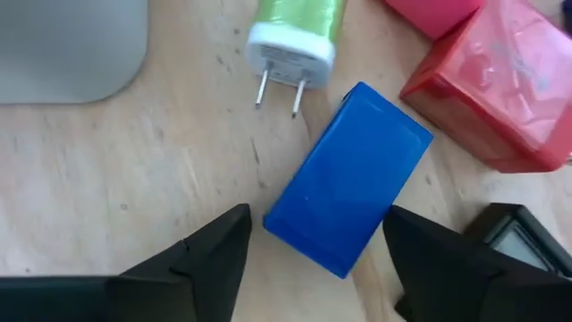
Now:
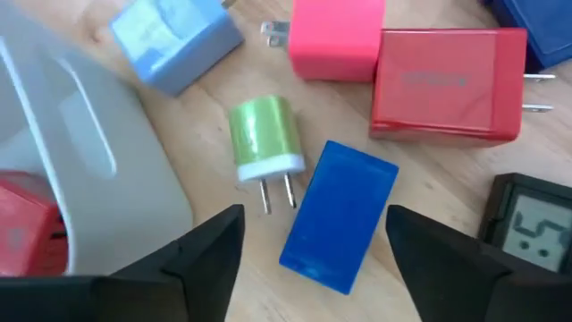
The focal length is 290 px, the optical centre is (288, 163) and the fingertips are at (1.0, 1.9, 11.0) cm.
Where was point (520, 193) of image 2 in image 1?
[513, 229]
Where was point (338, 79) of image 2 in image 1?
[407, 16]
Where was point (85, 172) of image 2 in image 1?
out of view
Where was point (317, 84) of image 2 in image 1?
[376, 9]
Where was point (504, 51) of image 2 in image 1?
out of view
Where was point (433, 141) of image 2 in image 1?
[463, 135]
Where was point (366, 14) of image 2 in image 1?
out of view
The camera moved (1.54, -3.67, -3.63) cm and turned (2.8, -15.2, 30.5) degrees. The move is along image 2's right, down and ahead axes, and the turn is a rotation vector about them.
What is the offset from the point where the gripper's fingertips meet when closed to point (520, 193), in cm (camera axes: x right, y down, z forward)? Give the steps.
Same point in image 1: (513, 229)
Lens distortion: small
Without the rotation = (513, 229) rotated by (-2.8, 15.2, -30.5) degrees = (679, 78)
Disparity in x = 679 - 520 = 159 px
Pixels from centre = 679 - 288 = 391 px
Depth = (focal length * move right - pixels from centre * move ahead) / disparity = (290 * 1.54 - 391 * (-3.63)) / 159 = (446.6 - (-1419.33)) / 159 = 1865.93 / 159 = 11.7 cm
Right of the camera: about 9.5 cm
Down from the camera: about 1.2 cm
Offset = (right, down, depth) - fingertips = (9.5, 1.2, 11.7) - (1.0, 1.9, 11.0) = (8.5, -0.7, 0.7) cm
Between the fingers? no
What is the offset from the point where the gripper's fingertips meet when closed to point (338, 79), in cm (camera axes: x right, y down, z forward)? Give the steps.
Same point in image 1: (407, 16)
Lens distortion: small
Without the rotation = (407, 16) rotated by (-2.8, 15.2, -30.5) degrees = (398, -46)
Disparity in y = -46 - 79 = -125 px
Pixels from centre = -46 - 163 = -209 px
Depth = (focal length * move down - pixels from centre * move ahead) / disparity = (290 * (-3.67) - (-209) * (-3.63)) / (-125) = (-1064.3 - 758.67) / (-125) = -1822.97 / (-125) = 14.6 cm
Right of the camera = (x - centre x) * depth / focal length = (338 - 288) * 14.6 / 290 = 2.5 cm
Down from the camera = (y - centre y) * depth / focal length = (79 - 163) * 14.6 / 290 = -4.2 cm
Offset = (right, down, depth) - fingertips = (2.5, -4.2, 14.6) - (1.0, 1.9, 11.0) = (1.5, -6.1, 3.6) cm
Between the fingers? no
